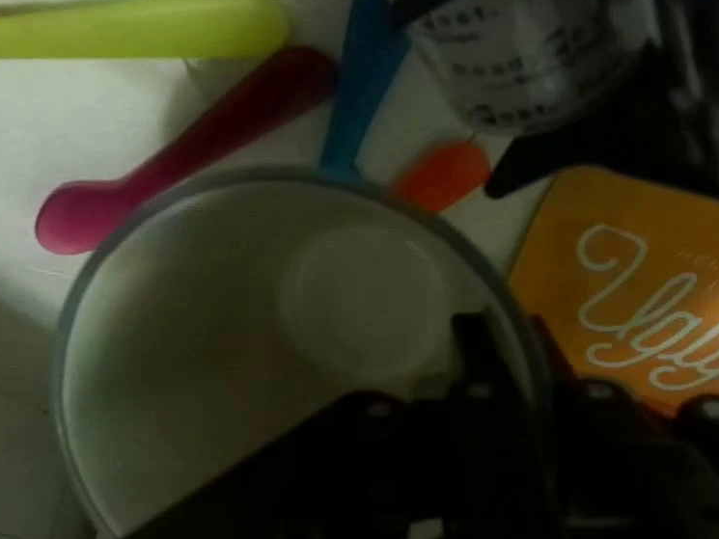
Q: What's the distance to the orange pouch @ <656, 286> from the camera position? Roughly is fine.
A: I'd estimate 27 cm.
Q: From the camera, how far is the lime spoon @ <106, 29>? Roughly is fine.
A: Depth: 20 cm.
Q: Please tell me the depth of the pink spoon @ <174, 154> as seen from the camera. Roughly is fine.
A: The depth is 24 cm.
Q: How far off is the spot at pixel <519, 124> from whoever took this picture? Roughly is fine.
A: Approximately 16 cm.
